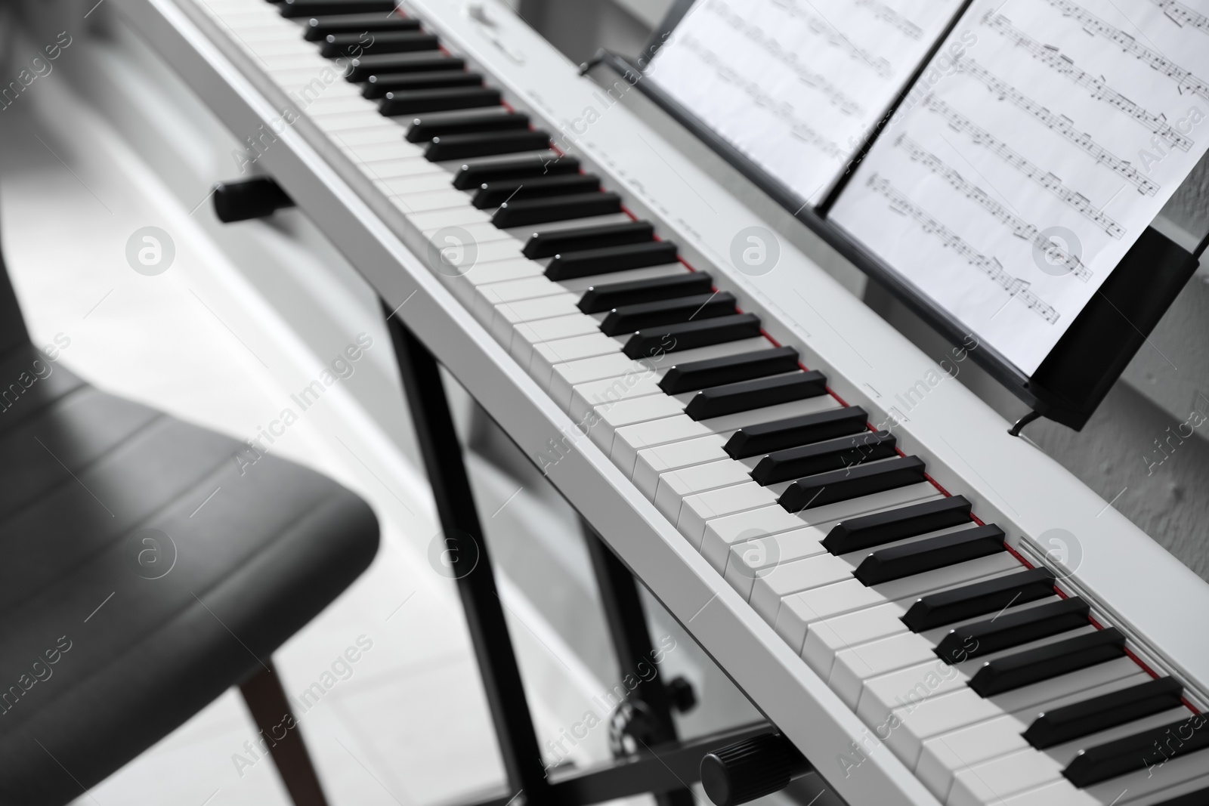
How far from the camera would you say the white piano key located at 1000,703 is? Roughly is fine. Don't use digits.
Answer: eight hundred fifty-one millimetres
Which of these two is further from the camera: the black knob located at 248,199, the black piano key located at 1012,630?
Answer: the black knob
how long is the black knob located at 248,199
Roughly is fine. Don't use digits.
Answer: fifty-four millimetres
